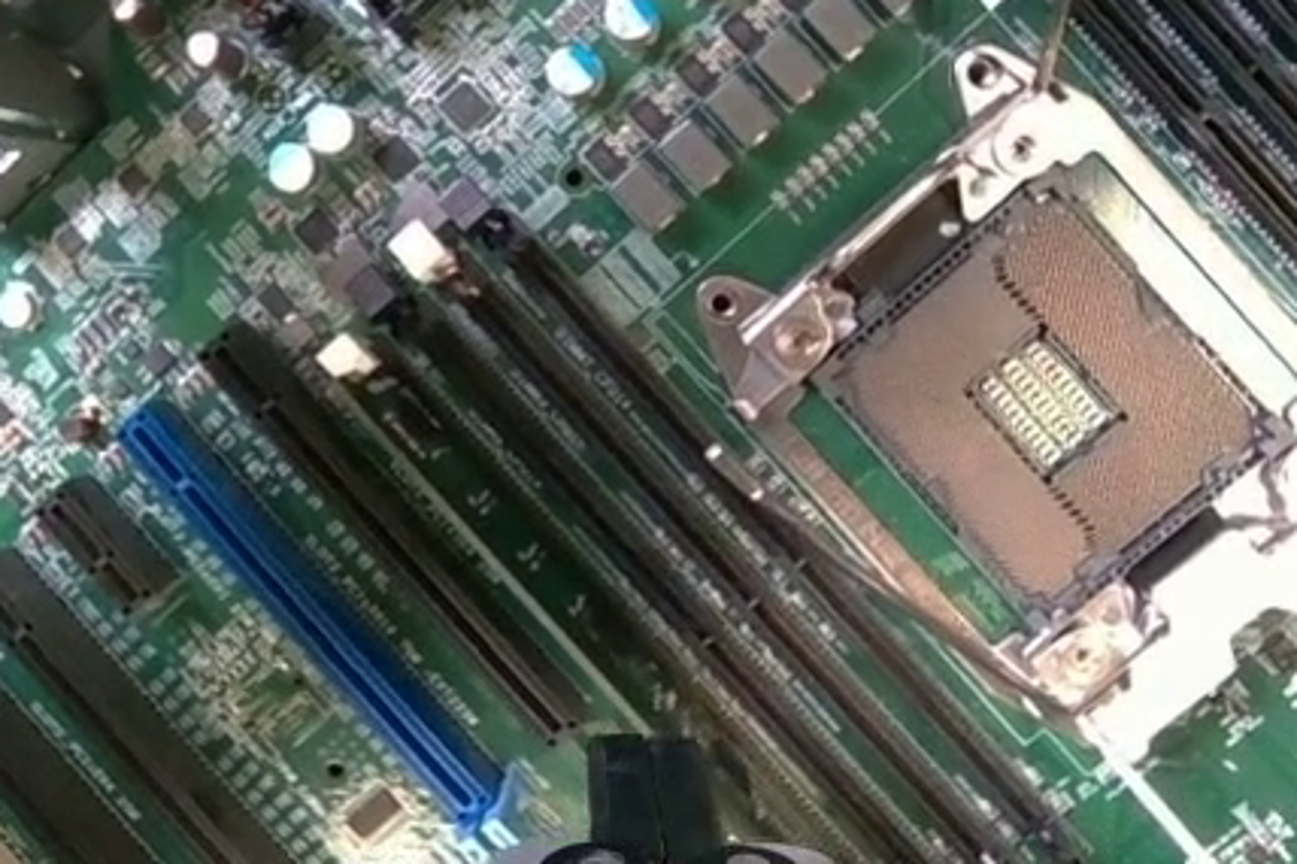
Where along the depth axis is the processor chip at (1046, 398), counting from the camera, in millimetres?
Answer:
About 197 mm
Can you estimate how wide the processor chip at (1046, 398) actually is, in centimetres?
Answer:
About 5.9 cm
